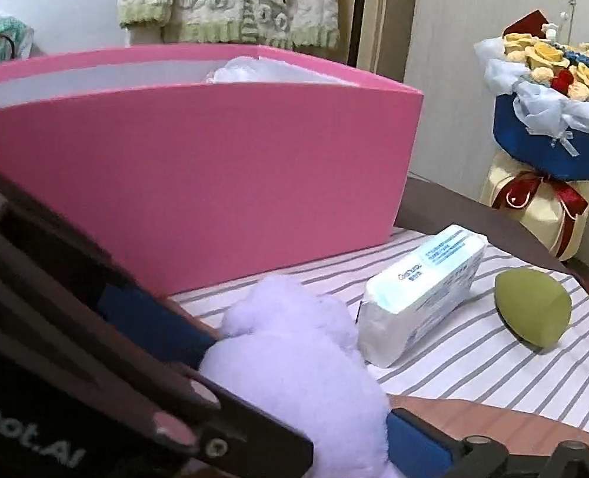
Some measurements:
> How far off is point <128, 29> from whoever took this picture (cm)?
Looks like 91.6cm.
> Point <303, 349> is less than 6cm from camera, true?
no
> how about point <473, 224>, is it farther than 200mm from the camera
yes
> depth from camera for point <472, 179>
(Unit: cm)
Maybe 89.7cm.
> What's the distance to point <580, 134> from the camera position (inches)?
Around 19.9in.
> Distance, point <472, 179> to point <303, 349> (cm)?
Straight line: 86.5cm.
